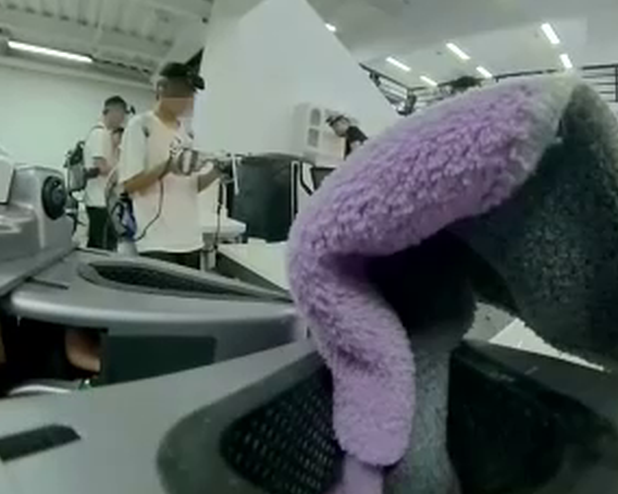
Based on this photo, what's the distance between the surface at x=255, y=48 and the surface at x=606, y=1? No need to be exact.
Answer: ~18 ft
please estimate depth for the surface at x=249, y=231
No need to be exact.
Answer: ~10 ft
Check whether the distance from the camera to the surface at x=384, y=203 exceeds 0.1 ft. (yes/no)
Answer: Yes
Estimate the distance that separates the surface at x=384, y=203 and the surface at x=249, y=231. No need to be exact.
Answer: ~10 ft
For the surface at x=606, y=1 and the surface at x=558, y=48, which is farther from the camera?
Answer: The surface at x=558, y=48
How far is the surface at x=371, y=42 located from the surface at x=518, y=31? No need to be exact.
Answer: ~10 ft
Estimate how far from the lens the surface at x=255, y=48 is. No need to be exact.
Answer: ~11 ft
